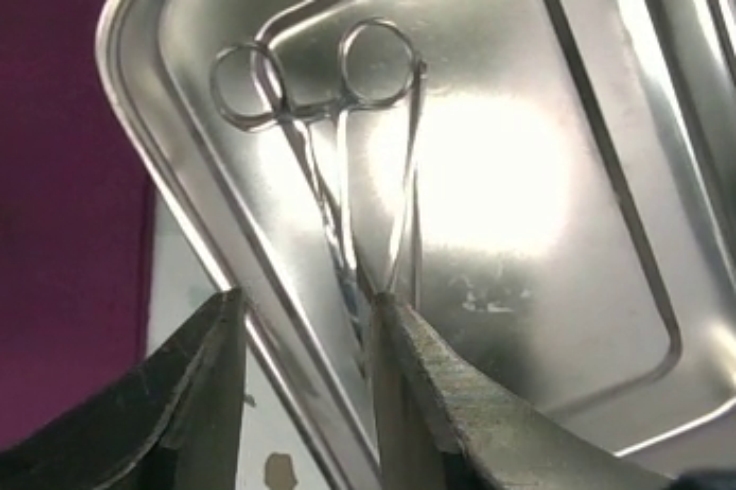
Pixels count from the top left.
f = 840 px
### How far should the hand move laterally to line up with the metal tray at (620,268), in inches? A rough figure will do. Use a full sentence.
The side-to-side move that centers the gripper on the metal tray at (620,268) is 4 inches to the right.

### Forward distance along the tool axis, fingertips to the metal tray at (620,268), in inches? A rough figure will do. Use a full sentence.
The remaining forward travel before the fingers are even with the metal tray at (620,268) is 3 inches.

